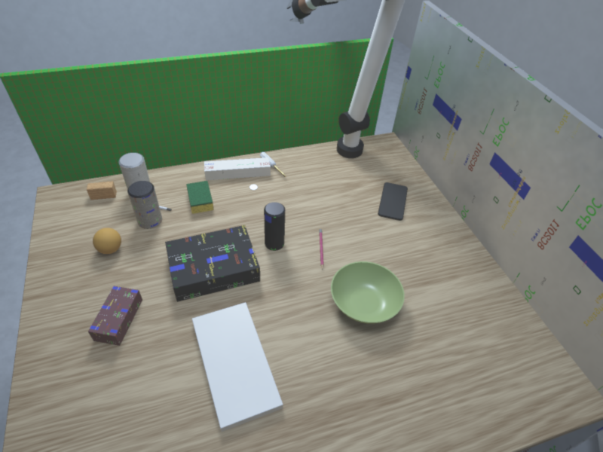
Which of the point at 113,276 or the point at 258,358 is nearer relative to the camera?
the point at 258,358

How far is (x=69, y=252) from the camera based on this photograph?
1110mm

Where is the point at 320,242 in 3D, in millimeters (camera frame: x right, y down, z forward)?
(52, 44, 1166)

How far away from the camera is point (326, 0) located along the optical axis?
1318 mm

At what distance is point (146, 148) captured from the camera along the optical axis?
147.5 centimetres

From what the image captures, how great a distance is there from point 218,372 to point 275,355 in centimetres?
12.6

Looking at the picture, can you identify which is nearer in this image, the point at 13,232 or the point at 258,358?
the point at 258,358

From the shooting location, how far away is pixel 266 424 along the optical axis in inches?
33.24

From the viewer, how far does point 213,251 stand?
1064 mm

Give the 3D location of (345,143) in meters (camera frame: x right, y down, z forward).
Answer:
(0.144, -0.270, 1.420)

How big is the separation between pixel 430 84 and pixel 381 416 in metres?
0.931

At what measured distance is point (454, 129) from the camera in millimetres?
1217

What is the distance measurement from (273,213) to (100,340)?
18.60 inches

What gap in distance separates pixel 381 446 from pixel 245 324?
0.371 metres

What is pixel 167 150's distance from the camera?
1505 mm

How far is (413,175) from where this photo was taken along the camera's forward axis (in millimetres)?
1390
